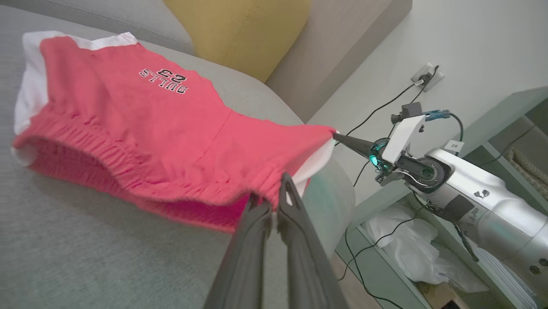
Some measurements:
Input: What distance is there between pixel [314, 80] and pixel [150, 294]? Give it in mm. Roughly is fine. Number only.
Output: 830
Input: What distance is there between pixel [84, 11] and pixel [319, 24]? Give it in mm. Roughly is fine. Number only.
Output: 690
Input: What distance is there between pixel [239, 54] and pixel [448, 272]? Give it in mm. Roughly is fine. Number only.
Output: 1184
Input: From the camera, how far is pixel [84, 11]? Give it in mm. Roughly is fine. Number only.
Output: 386
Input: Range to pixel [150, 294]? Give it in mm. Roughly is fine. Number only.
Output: 142
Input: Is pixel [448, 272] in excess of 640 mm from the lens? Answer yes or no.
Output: Yes.
